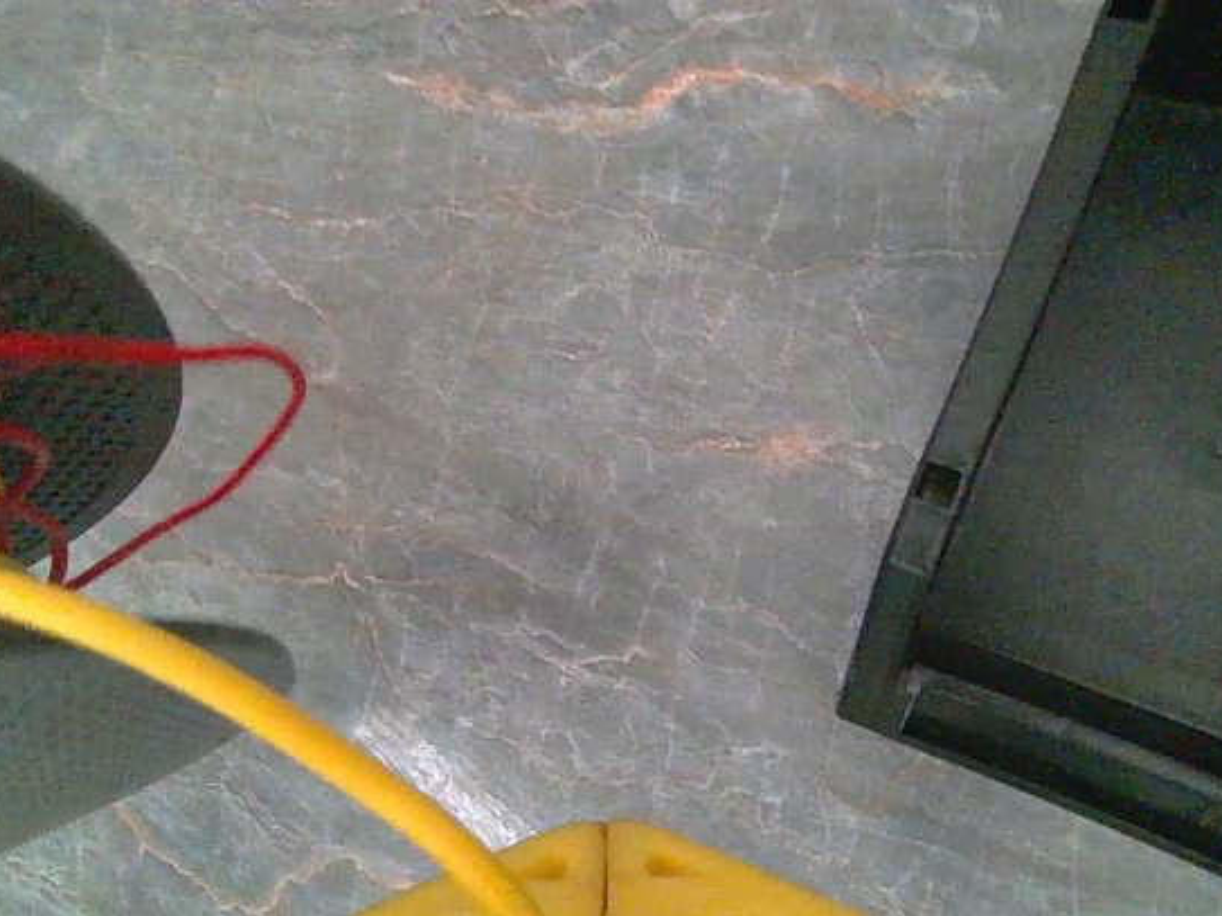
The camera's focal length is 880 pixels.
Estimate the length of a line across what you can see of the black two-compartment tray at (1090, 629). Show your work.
True size: about 14.7 cm
Edges: (1079, 73), (1079, 809)
Apparent size = 809 - 73 = 736 px
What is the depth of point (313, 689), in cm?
29.7
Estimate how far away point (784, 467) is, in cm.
24.6
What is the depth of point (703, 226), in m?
0.256
